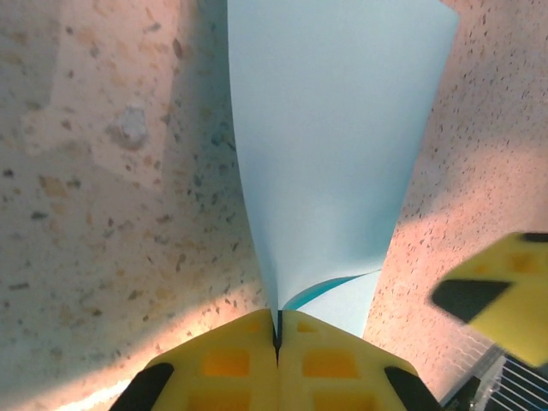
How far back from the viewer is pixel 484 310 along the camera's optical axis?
122 mm

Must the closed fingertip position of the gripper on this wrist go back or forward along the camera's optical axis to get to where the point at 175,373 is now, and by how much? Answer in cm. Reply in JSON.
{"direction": "back", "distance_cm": 3.3}

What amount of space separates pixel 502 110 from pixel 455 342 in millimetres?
235

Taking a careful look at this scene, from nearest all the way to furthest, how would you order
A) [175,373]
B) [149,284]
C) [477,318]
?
[175,373] < [149,284] < [477,318]

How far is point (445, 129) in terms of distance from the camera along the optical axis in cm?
16.3

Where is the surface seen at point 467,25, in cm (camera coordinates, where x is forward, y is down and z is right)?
(14.4, -7.9, 8.5)

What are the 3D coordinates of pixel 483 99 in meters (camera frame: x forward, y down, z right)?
(0.182, -0.058, 0.115)

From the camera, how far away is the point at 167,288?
0.089 m

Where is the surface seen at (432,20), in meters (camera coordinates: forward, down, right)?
(0.126, -0.070, 0.061)

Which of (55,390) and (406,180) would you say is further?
(406,180)

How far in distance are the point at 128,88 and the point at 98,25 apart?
1.2 centimetres

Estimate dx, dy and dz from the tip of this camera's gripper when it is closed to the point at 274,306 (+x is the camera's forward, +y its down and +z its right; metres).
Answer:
(0.025, 0.002, -0.001)

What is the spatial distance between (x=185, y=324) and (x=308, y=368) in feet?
0.145

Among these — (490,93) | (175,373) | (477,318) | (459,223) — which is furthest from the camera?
(459,223)

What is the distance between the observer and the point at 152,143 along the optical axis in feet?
0.243

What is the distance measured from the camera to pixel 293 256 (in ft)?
0.385

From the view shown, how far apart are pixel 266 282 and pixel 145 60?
0.076 metres

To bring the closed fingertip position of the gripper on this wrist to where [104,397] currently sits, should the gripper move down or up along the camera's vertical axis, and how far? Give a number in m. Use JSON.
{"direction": "down", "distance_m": 0.017}

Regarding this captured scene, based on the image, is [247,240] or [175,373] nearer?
[175,373]

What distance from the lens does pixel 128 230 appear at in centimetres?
7.7

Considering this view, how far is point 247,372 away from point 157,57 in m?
0.066

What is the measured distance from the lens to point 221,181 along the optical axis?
89mm

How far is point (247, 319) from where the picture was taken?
82mm

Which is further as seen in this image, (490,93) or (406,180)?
(490,93)

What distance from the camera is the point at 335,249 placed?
0.132m

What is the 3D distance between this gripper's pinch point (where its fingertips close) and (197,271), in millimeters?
28

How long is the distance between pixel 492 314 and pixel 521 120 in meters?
0.180
